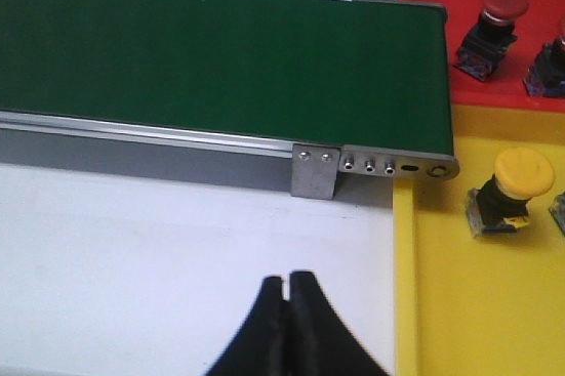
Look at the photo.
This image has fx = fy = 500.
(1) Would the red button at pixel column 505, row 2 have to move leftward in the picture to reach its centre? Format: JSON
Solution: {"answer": "yes"}
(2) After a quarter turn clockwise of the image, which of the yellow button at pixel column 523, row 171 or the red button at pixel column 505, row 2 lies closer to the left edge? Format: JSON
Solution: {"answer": "the yellow button"}
